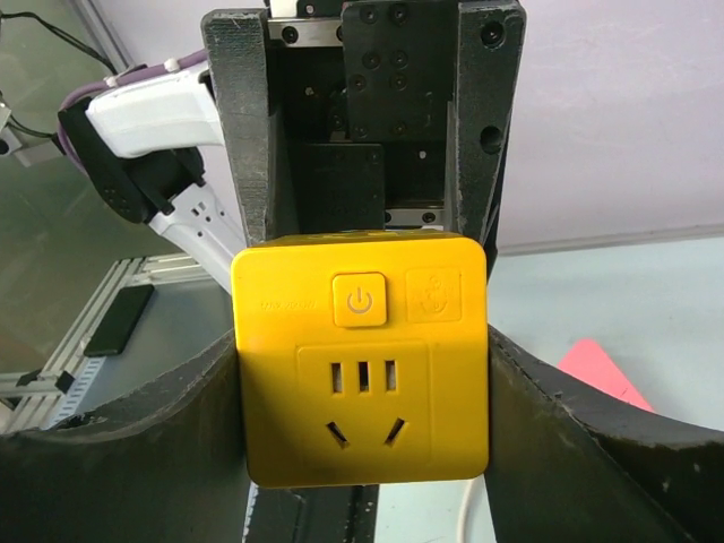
Operator: Now determine: pixel (406,222) or pixel (50,369), which is farther from the camera?
A) pixel (406,222)
B) pixel (50,369)
Robot: B
Operator: Pick the nearer of pixel (344,390) and pixel (31,144).
A) pixel (344,390)
B) pixel (31,144)
Robot: A
Operator: So is pixel (621,356) further from the camera than 100 centimetres, would you say?
A) Yes
B) No
Robot: B
